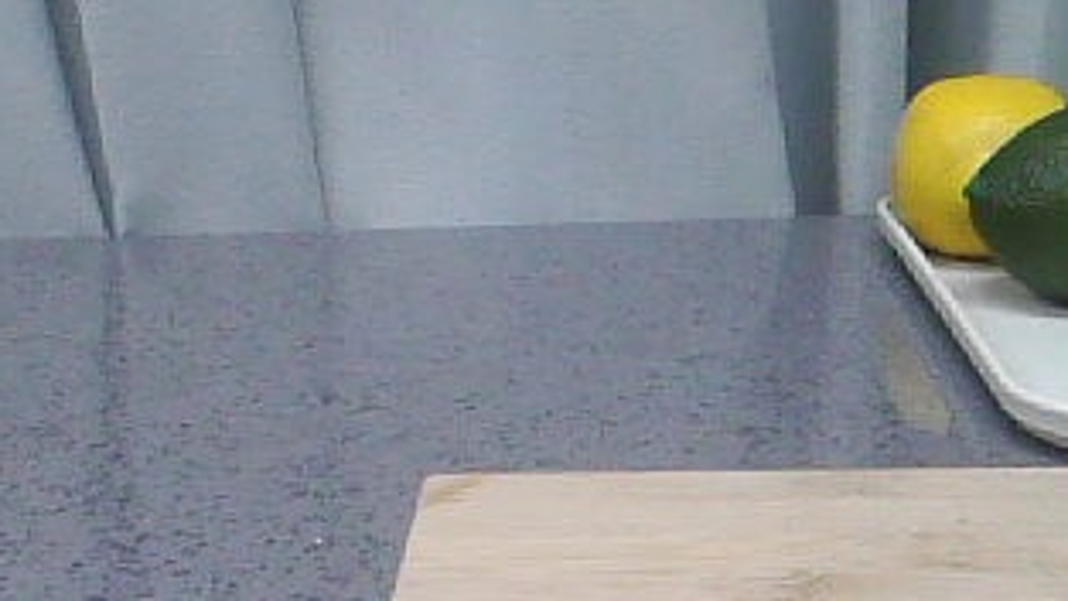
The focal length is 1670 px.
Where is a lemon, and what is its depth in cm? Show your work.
Pixel: (957, 121)
Endpoints: (919, 240), (998, 77)
Apparent span = √((998 - 919)² + (240 - 77)²) = 181 px
Physical span ≈ 6.0 cm
Distance from the camera = focal length × physical span / apparent span = 1670 × 6.0 / 181 = 55.4 cm
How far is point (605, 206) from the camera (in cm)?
68.0
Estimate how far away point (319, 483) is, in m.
0.430
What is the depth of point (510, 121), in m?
0.668
